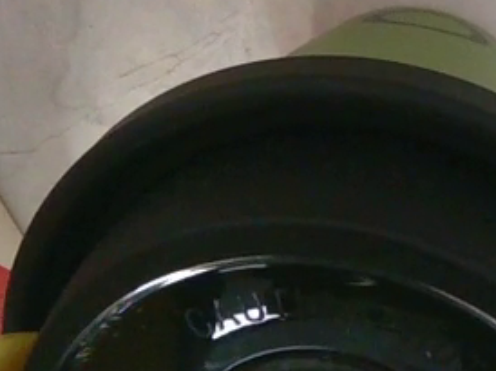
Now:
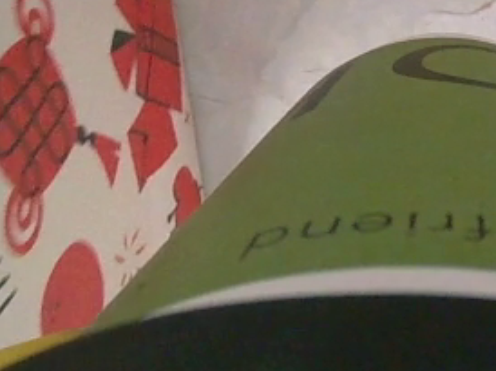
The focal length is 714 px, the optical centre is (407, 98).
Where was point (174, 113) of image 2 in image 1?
out of view
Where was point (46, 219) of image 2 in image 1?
out of view
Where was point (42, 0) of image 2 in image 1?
out of view
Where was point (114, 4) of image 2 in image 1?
out of view
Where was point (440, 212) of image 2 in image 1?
moved
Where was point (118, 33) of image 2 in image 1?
out of view
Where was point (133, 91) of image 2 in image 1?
out of view
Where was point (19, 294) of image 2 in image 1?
out of view
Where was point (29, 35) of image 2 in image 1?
out of view
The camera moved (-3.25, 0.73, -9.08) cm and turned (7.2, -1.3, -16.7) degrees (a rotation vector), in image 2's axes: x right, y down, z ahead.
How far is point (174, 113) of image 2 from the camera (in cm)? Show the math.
Same point in image 1: out of view, so can't triangulate
Depth ≈ 26.8 cm
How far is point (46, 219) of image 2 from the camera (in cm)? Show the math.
Same point in image 1: out of view, so can't triangulate
Depth ≈ 18.0 cm
